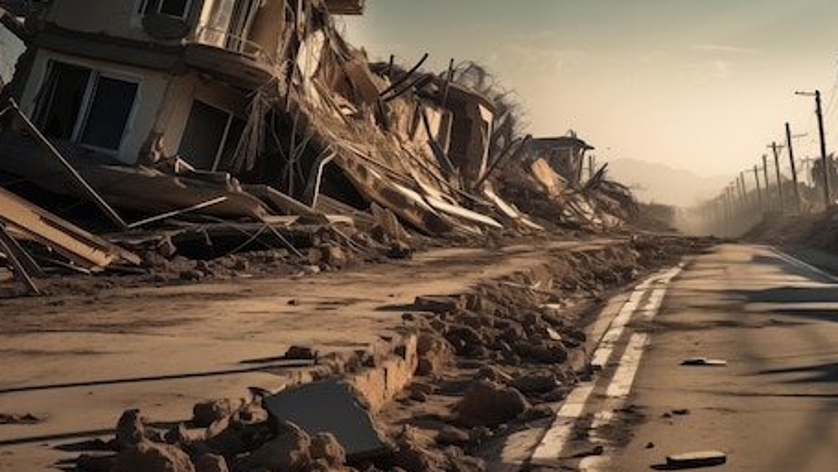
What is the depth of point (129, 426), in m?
5.229
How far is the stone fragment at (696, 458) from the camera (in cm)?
604.3
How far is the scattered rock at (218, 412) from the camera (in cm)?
583.6
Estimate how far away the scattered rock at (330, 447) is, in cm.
549.2
